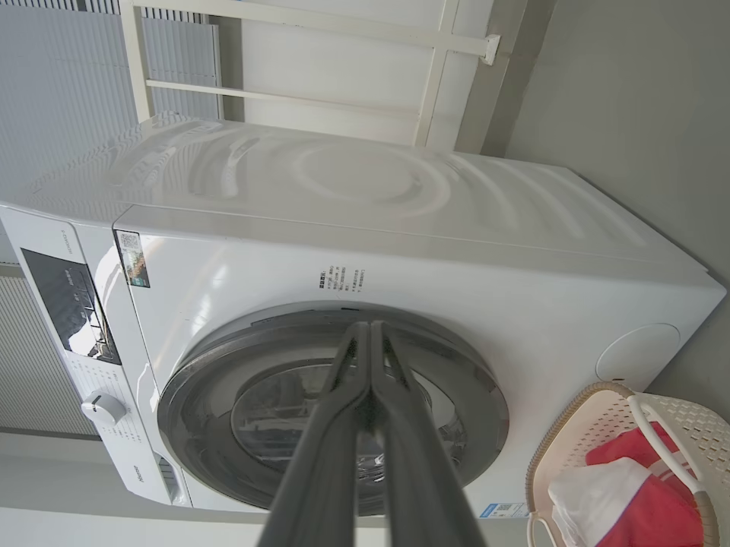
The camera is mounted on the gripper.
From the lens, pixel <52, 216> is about 14.2 inches away.
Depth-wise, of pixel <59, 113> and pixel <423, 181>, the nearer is pixel <423, 181>.
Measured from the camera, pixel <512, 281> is 16.1 inches away.
